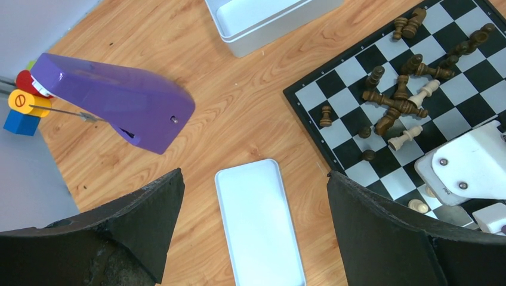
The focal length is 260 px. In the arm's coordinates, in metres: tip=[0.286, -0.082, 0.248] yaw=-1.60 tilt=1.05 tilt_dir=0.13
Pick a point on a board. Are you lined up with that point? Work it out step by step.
Board: at (466, 103)
Spot straight below the gripper: (297, 178)
Error right in the image ≈ 0.213 m
Error up in the image ≈ 0.096 m
Image right, in the arm's axes = (cos(yaw), sin(yaw)) = (cos(-1.60), sin(-1.60)) = (-0.029, -1.000)
Image up, in the arm's axes = (-sin(yaw), cos(yaw)) = (1.000, -0.029)
Move = error right × image right + error up × image up = 0.213 × (-0.029, -1.000) + 0.096 × (1.000, -0.029) = (0.090, -0.216) m
New position = tip + move = (0.286, -0.082) + (0.090, -0.216) = (0.376, -0.298) m
Distance to move = √(0.090² + (-0.216)²) = 0.234 m
Lined up (within 0.02 m)? 0.234 ≥ 0.02, so no
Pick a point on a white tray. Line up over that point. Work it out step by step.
White tray: at (264, 253)
Spot straight below the gripper: (297, 178)
Error right in the image ≈ -0.047 m
Error up in the image ≈ -0.107 m
Image right, in the arm's axes = (cos(yaw), sin(yaw)) = (cos(-1.60), sin(-1.60)) = (-0.029, -1.000)
Image up, in the arm's axes = (-sin(yaw), cos(yaw)) = (1.000, -0.029)
Move = error right × image right + error up × image up = -0.047 × (-0.029, -1.000) + (-0.107) × (1.000, -0.029) = (-0.106, 0.050) m
New position = tip + move = (0.286, -0.082) + (-0.106, 0.050) = (0.180, -0.032) m
Distance to move = √((-0.106)² + 0.050²) = 0.117 m
Lined up before the move (within 0.02 m)? 0.117 ≥ 0.02, so no
